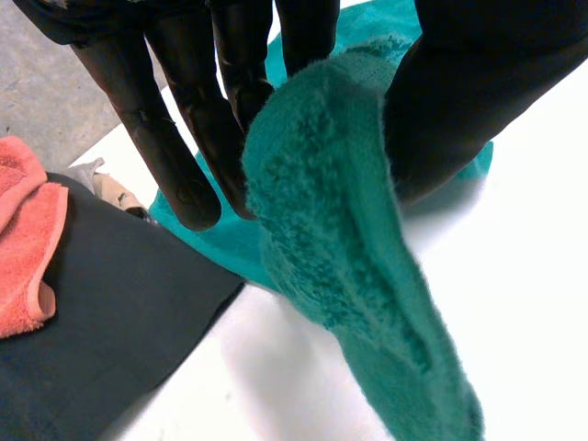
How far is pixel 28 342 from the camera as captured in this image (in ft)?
0.853

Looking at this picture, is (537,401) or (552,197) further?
(552,197)

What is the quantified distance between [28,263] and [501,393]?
1.092ft

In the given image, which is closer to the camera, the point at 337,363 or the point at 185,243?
the point at 337,363

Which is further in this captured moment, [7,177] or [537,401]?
[7,177]

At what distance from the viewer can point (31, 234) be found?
29.8 cm

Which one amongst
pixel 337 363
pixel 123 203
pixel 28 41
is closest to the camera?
pixel 337 363

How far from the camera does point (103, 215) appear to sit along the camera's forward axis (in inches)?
13.42

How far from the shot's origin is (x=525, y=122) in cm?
28.6

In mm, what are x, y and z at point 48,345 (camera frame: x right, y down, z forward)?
(-178, 88, 258)

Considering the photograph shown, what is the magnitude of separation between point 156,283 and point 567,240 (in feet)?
0.949

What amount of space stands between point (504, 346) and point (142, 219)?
32.7cm

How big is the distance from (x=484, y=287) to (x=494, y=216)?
5.5 centimetres

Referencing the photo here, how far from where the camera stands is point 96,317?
0.272 m

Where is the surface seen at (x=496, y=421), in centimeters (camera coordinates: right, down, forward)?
(10.1, 9.9, 18.0)

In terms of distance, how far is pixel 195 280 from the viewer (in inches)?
11.22

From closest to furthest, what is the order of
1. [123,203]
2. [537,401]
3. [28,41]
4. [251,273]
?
[537,401]
[251,273]
[123,203]
[28,41]

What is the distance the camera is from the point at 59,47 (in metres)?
0.592

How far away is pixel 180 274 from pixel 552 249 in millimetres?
262

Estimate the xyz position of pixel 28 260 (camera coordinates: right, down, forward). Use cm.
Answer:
(-20.8, 2.9, 27.9)

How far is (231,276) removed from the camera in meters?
0.284

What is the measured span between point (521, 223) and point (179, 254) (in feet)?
0.848

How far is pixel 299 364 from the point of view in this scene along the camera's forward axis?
23.1 centimetres
